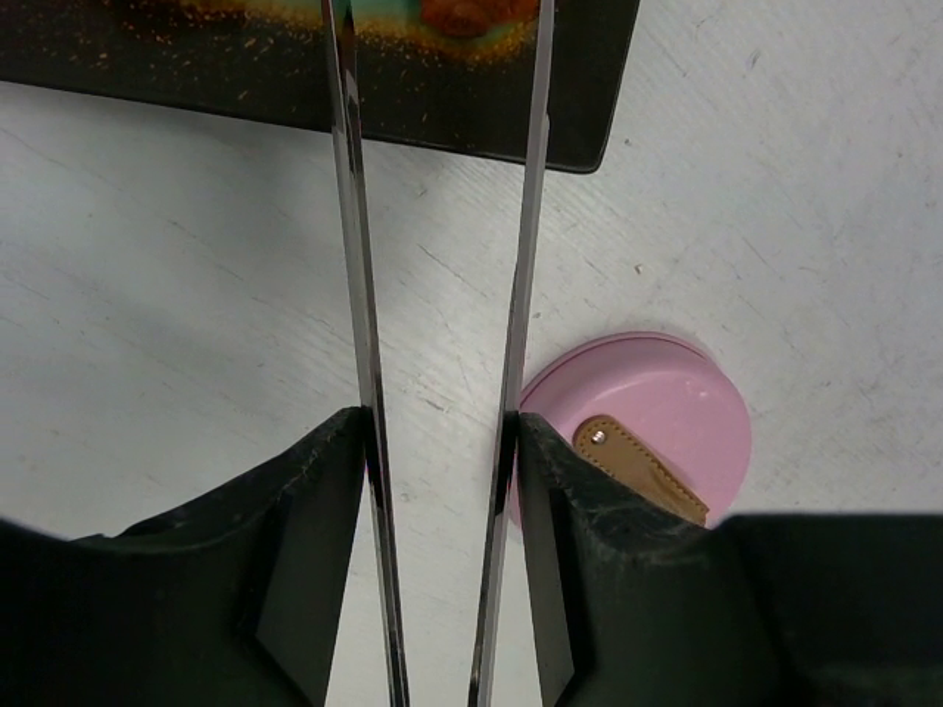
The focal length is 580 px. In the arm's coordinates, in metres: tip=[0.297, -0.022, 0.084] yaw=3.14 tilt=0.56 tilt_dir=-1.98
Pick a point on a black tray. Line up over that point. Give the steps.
Black tray: pixel (230, 58)
Where the gripper would land: (400, 335)
Gap right in the image ≈ -0.045 m
Gap up in the image ≈ 0.090 m
Image right, in the arm's axes = (cos(yaw), sin(yaw)) = (cos(3.14), sin(3.14)) = (-1.000, 0.002)
Image up, in the arm's axes = (-sin(yaw), cos(yaw)) = (-0.002, -1.000)
Move = gap right × image right + gap up × image up = -0.045 × (-1.000, 0.002) + 0.090 × (-0.002, -1.000) = (0.045, -0.090) m
New position = tip + move = (0.297, -0.022) + (0.045, -0.090) = (0.342, -0.112) m
Length of the move = √(0.045² + (-0.090)²) = 0.101 m
Lined up already (within 0.02 m)? 0.101 ≥ 0.02, so no
